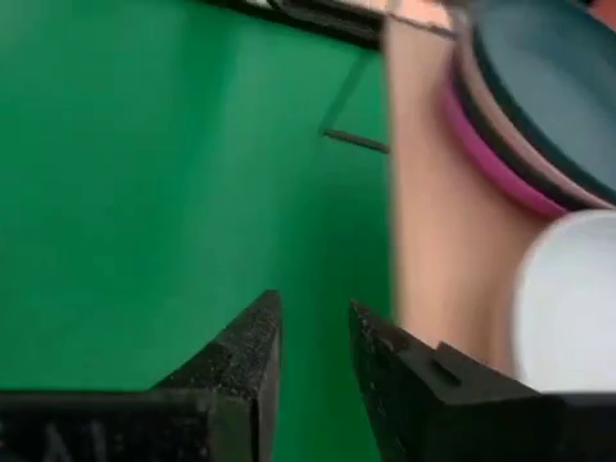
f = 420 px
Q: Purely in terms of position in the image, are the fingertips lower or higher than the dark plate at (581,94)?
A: Lower
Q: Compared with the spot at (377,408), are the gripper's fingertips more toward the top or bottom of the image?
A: Top
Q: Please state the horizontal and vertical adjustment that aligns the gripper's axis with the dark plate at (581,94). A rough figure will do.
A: 8 in right, then 2 in up
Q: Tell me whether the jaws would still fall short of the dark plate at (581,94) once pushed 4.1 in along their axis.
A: Yes
